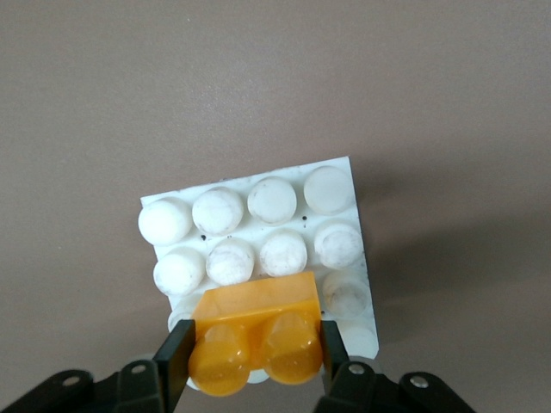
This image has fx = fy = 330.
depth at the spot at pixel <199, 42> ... 187 mm
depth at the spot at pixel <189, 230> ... 195 mm
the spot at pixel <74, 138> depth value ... 201 mm
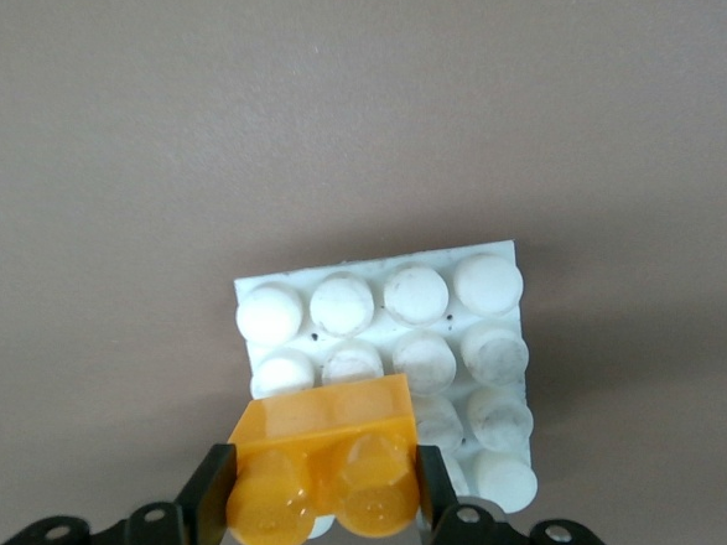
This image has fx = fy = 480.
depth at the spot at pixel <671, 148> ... 212 mm
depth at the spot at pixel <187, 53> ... 203 mm
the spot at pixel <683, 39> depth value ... 205 mm
